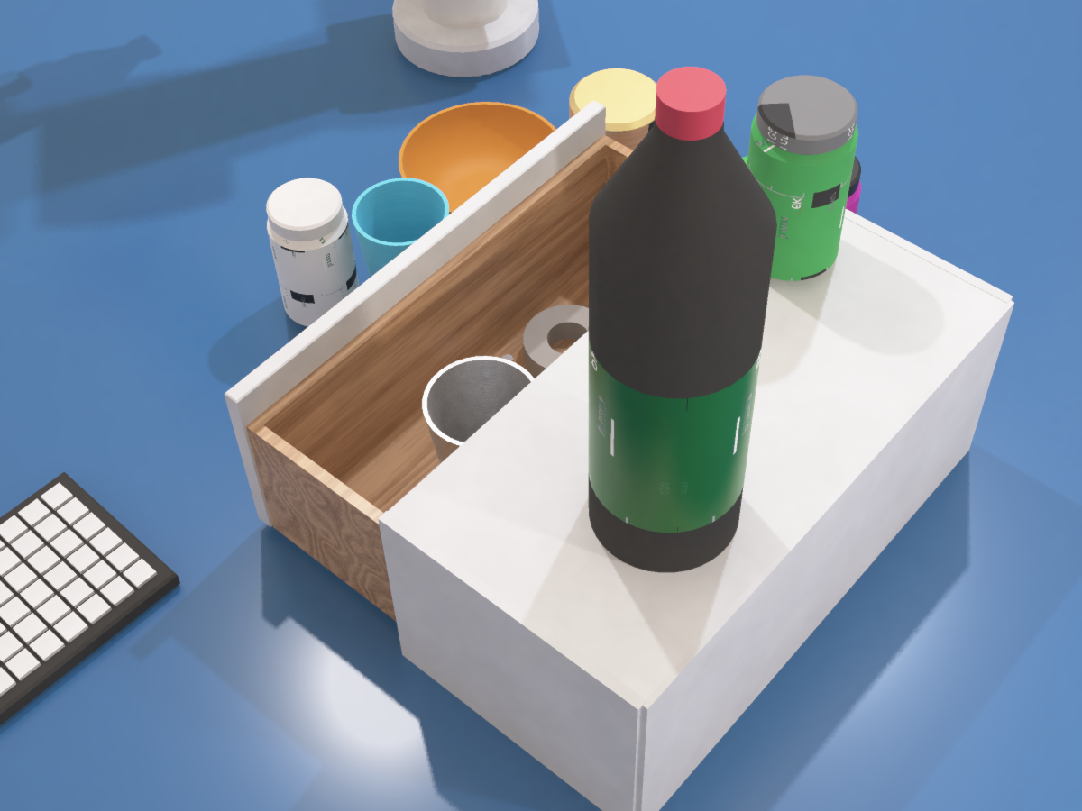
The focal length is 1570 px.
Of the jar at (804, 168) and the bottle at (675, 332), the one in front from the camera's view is the bottle.
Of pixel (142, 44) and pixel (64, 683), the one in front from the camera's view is pixel (64, 683).
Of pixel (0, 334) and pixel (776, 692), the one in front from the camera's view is pixel (776, 692).
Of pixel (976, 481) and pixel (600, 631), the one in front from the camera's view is pixel (600, 631).
